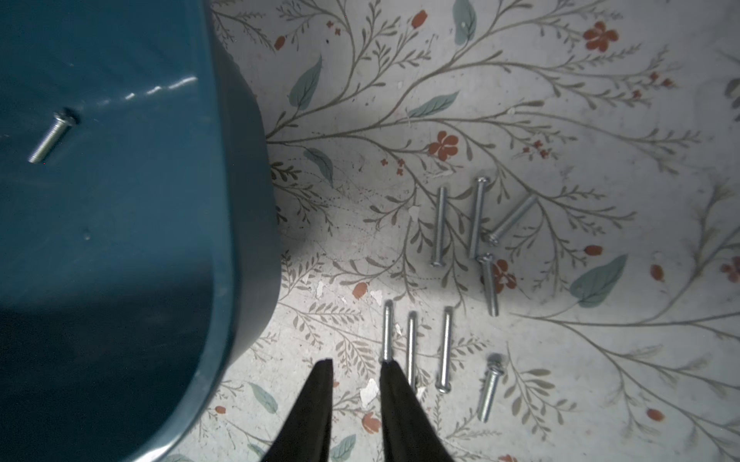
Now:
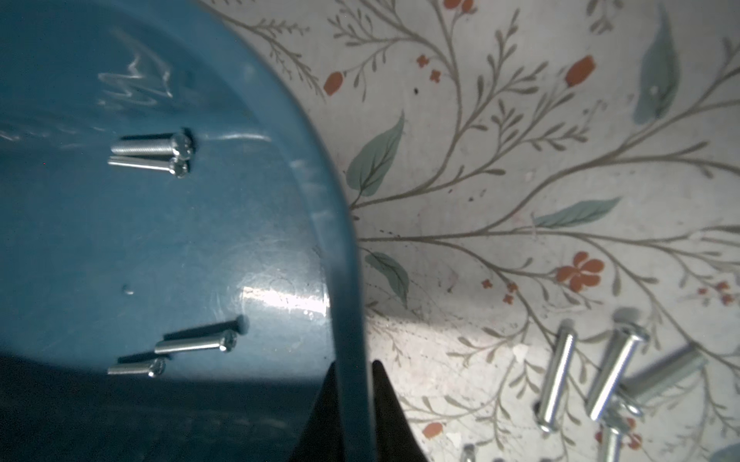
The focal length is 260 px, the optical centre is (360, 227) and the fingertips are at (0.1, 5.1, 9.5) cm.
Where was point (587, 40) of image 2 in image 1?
[420, 2]
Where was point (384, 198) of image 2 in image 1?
[312, 110]
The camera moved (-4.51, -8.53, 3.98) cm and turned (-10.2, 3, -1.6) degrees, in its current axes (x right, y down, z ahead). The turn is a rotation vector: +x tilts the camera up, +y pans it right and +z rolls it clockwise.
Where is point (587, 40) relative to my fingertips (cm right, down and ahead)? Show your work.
Match in image 1: (420, 2)
Lens distortion: small
Without the rotation = (420, 2) rotated by (10.2, -3, 1.6) degrees = (424, -89)
Disparity in x = 424 − 587 = -163 px
Pixels from centre = 424 − 360 = 64 px
Depth = (focal length × move right − pixels from centre × move ahead) / disparity = (260 × (-4.51) − 64 × 3.98) / (-163) = (-1172.6 − 254.72) / (-163) = -1427.32 / (-163) = 8.8 cm
Right of the camera ≈ 7.8 cm
Down from the camera ≈ -5.9 cm
From the fingertips = (right, down, depth) − fingertips = (7.8, -5.9, 8.8) − (0.1, 5.1, 9.5) = (7.7, -11.0, -0.7) cm
Between the fingers? no
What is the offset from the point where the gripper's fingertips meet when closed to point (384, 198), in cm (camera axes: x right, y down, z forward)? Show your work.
Match in image 1: (312, 110)
Lens distortion: small, but non-square pixels can throw off triangulation
Estimated depth ≈ 10.5 cm
Right of the camera = (x − centre x) × depth / focal length = (384 − 360) × 10.5 / 260 = 1.0 cm
Down from the camera = (y − centre y) × depth / focal length = (198 − 227) × 10.5 / 260 = -1.2 cm
From the fingertips = (right, down, depth) − fingertips = (1.0, -1.2, 10.5) − (0.1, 5.1, 9.5) = (0.9, -6.3, 1.0) cm
Between the fingers? no
